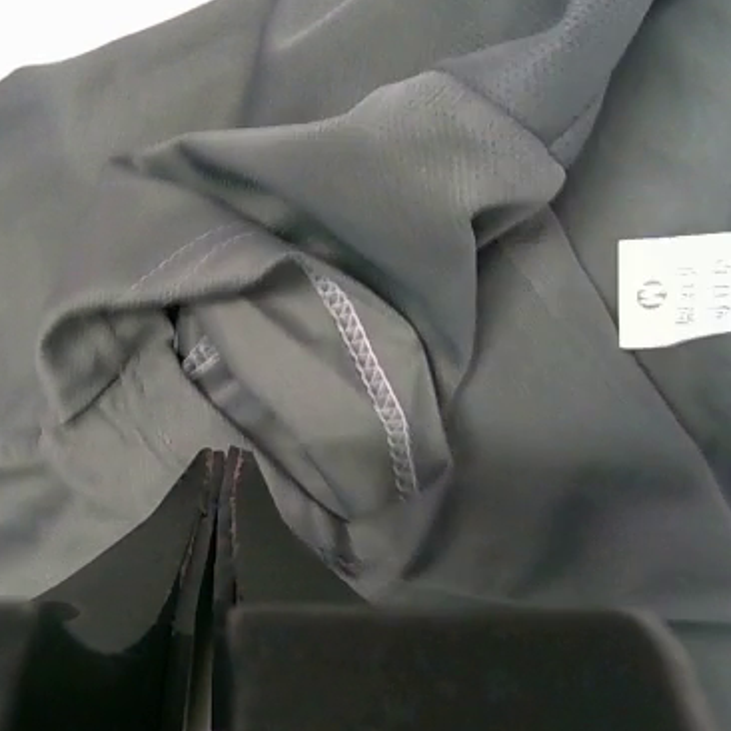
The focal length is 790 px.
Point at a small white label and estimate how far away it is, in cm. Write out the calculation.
Pixel: (688, 286)
Endpoints: (690, 237), (698, 339)
Apparent span = √((698 − 690)² + (339 − 237)²) = 102 px
Real span ≈ 2.3 cm
Depth = focal length × real span ÷ apparent span = 790 × 2.3 ÷ 102 = 17.8 cm
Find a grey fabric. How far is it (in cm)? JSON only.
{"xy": [306, 222], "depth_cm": 17.5}
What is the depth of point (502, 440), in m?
0.198
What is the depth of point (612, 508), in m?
0.190
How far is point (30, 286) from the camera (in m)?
0.250
